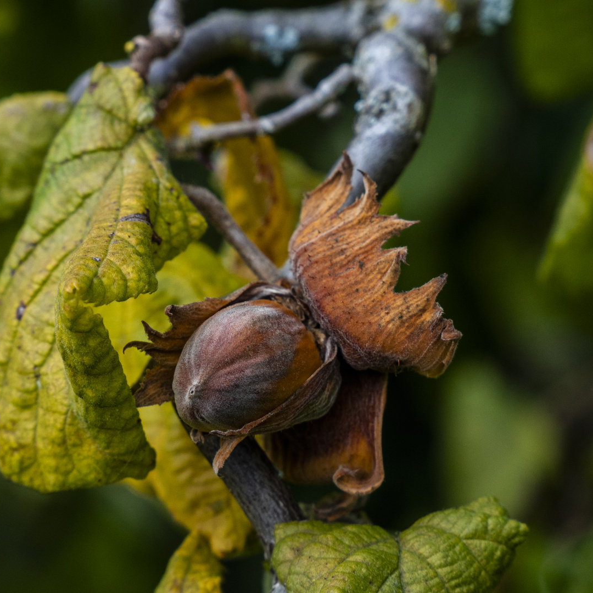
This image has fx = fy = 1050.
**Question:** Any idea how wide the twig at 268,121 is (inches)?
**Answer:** 0.1 in.

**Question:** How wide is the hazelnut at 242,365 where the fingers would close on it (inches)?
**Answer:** 0.7 in.

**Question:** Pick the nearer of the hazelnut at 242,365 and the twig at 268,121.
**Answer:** The hazelnut.

